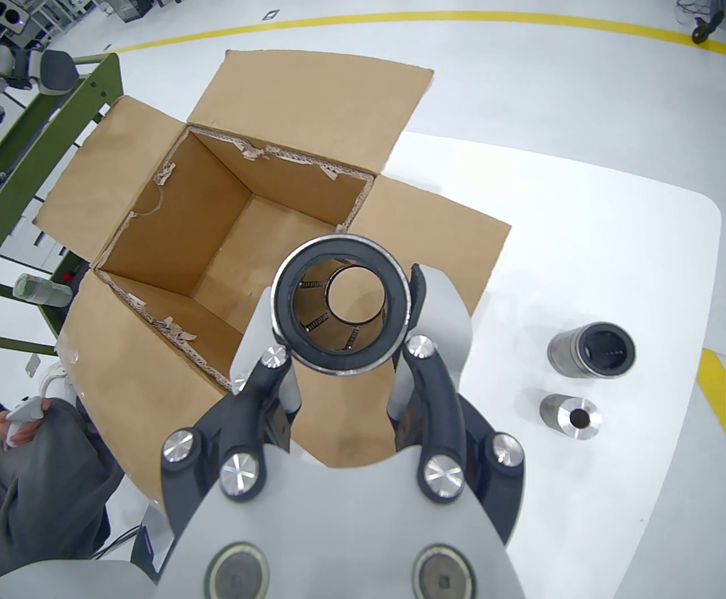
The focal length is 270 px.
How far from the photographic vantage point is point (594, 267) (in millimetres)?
307

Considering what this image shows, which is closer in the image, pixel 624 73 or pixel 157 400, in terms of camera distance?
pixel 157 400

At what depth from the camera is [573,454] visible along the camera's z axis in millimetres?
264

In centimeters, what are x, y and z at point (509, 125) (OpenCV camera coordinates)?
(65.8, -68.7, 108.1)

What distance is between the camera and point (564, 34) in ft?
3.75

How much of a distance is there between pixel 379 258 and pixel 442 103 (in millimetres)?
1473

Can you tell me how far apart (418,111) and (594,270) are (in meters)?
1.25

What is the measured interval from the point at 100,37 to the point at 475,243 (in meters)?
5.28

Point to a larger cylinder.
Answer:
(592,349)

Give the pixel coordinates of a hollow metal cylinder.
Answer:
(340, 309)

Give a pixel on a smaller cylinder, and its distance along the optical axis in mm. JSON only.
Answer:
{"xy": [568, 417], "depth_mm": 237}

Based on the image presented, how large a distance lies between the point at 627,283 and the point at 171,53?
140.24 inches

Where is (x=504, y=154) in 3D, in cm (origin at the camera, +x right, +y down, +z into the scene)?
(22.2, -19.7, 38.1)

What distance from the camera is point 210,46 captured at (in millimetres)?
2091

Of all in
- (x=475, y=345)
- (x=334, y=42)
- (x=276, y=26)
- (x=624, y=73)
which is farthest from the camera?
(x=276, y=26)

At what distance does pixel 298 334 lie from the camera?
9.8cm

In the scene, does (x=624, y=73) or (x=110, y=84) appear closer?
(x=110, y=84)

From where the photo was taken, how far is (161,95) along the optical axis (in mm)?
2051

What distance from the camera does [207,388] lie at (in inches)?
9.06

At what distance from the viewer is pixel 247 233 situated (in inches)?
18.43
